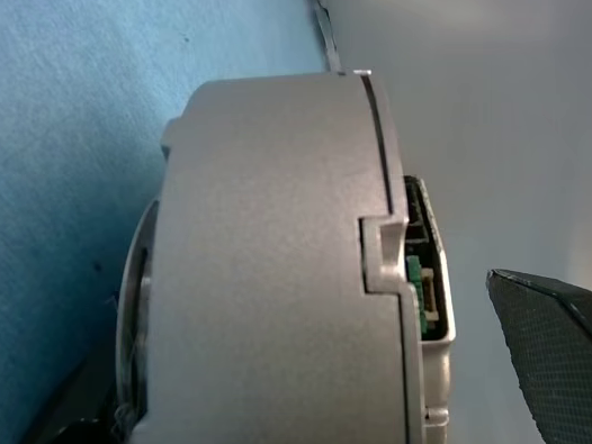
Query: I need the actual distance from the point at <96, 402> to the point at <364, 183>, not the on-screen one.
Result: approx. 5.1 centimetres
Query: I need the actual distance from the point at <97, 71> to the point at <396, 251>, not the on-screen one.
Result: approx. 7.8 centimetres
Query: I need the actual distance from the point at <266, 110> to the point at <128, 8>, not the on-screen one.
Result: approx. 6.5 centimetres
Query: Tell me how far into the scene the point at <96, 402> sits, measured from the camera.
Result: approx. 6.4 centimetres
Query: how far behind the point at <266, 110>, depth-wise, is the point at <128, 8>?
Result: approx. 4.0 centimetres
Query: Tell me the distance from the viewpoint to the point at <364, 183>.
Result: approx. 6.3 centimetres
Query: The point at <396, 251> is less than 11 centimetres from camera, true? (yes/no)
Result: yes
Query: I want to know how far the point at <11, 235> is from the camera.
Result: approx. 7.6 centimetres
